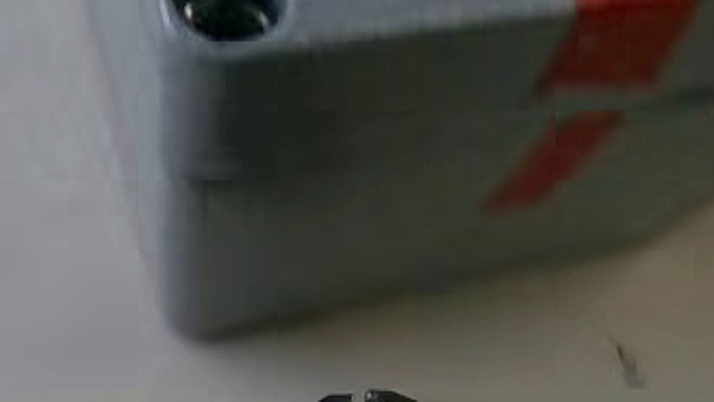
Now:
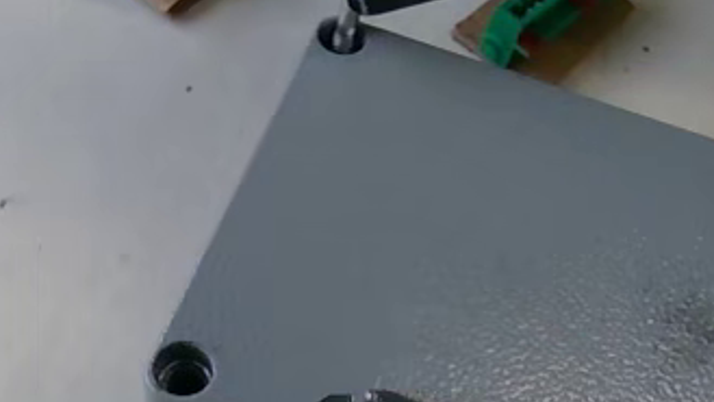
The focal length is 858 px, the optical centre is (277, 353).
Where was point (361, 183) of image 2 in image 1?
out of view
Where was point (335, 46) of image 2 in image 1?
out of view
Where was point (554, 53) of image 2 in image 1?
out of view
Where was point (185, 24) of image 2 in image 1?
out of view
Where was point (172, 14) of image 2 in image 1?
out of view
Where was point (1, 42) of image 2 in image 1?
out of view
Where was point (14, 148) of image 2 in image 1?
out of view
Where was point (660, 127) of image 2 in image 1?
out of view
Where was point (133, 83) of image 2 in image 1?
out of view
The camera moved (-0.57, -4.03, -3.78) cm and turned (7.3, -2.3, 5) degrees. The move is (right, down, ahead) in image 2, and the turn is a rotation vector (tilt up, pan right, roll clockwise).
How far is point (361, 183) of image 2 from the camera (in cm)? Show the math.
Same point in image 1: out of view, so can't triangulate
Depth ≈ 12.0 cm
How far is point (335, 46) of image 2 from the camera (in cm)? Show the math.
Same point in image 1: out of view, so can't triangulate
Depth ≈ 13.4 cm
